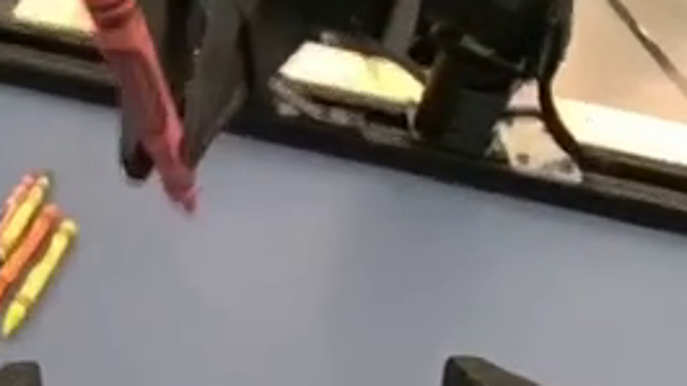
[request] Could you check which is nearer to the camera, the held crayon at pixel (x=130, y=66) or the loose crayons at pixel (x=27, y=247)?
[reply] the held crayon
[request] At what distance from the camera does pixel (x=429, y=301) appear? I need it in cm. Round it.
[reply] 48 cm
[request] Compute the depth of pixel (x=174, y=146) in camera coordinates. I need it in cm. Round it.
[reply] 16 cm
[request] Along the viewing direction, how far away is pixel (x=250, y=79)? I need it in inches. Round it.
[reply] 7 in
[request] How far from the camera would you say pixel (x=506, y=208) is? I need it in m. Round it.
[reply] 0.59 m
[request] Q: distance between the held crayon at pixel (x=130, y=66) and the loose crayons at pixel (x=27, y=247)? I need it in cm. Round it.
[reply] 31 cm
